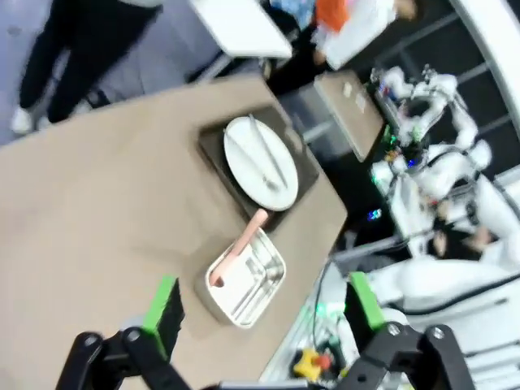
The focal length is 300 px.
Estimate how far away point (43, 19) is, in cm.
119.2
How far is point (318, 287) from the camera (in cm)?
96.7
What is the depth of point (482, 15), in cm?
250.4
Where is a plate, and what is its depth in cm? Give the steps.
Position in the image: (260, 163)
Opposite edges: (232, 120), (290, 207)
Apparent size = √((290 − 232)² + (207 − 120)²) = 105 px
Actual size ≈ 26.2 cm
Distance = focal length × actual size / apparent size = 300 × 26.2 / 105 = 74.9 cm
